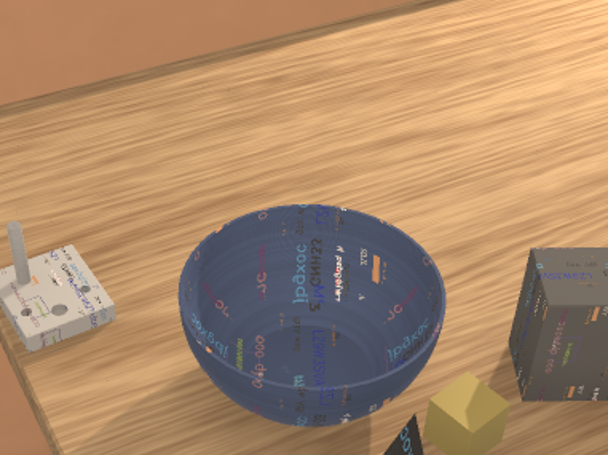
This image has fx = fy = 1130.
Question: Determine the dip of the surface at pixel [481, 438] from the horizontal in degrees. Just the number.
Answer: 89

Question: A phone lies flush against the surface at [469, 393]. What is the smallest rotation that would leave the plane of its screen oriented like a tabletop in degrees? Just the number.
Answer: 0

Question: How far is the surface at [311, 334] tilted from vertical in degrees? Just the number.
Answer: 89

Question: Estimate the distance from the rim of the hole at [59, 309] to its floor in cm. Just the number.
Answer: 0.5

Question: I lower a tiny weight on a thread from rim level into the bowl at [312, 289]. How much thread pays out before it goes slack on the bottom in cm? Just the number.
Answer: 6.9

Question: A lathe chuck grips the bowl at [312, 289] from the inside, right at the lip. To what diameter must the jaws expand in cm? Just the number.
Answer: 14.8

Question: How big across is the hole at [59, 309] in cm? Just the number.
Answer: 1.0

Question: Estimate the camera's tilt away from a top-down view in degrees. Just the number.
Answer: 49

